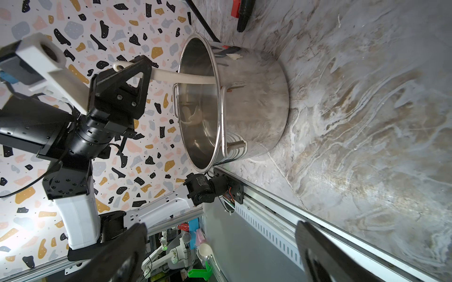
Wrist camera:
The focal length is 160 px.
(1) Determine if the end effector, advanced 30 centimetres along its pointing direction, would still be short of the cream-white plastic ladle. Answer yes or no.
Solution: No.
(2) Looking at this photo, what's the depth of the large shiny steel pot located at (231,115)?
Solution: 25 centimetres.
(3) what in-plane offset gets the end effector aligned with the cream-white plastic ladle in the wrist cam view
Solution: Left 10 centimetres, up 6 centimetres.
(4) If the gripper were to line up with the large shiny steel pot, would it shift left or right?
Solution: Right.
